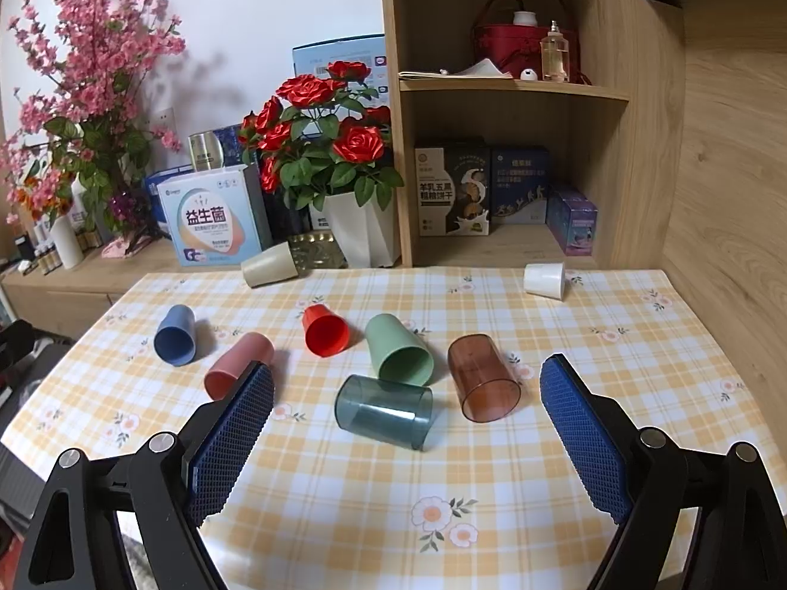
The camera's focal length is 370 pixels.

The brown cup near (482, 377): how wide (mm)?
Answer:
62 millimeters
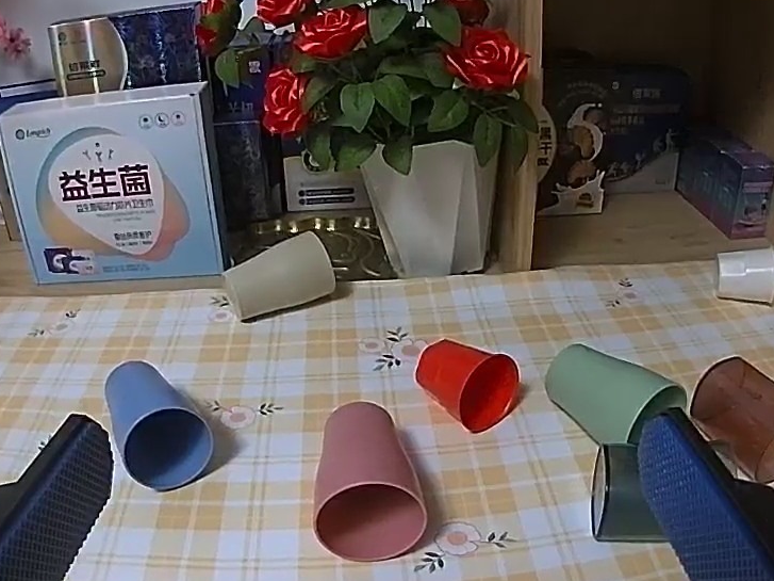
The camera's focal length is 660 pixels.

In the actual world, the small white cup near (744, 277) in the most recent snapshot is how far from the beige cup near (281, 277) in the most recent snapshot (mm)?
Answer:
497 millimeters
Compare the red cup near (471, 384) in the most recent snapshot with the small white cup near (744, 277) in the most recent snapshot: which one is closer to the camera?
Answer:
the red cup
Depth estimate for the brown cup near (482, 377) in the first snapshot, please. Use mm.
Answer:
369 millimeters
